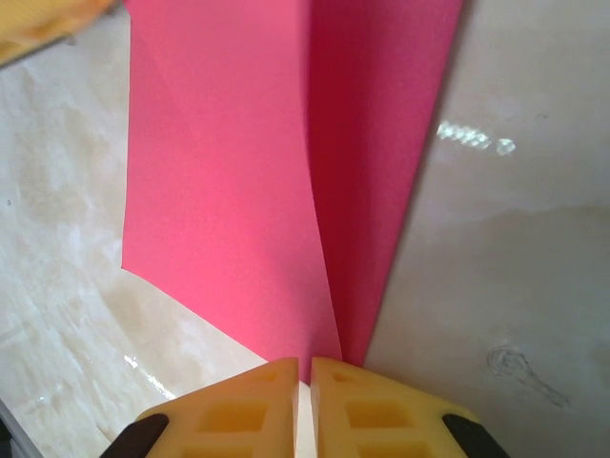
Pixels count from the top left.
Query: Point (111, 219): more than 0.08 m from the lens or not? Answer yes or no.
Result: Yes
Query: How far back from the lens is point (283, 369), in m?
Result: It's 0.081 m away.
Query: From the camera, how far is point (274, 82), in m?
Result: 0.081 m from the camera.
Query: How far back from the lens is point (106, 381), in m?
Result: Looks like 0.166 m.
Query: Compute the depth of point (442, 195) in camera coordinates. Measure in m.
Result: Point (442, 195) sits about 0.067 m away.
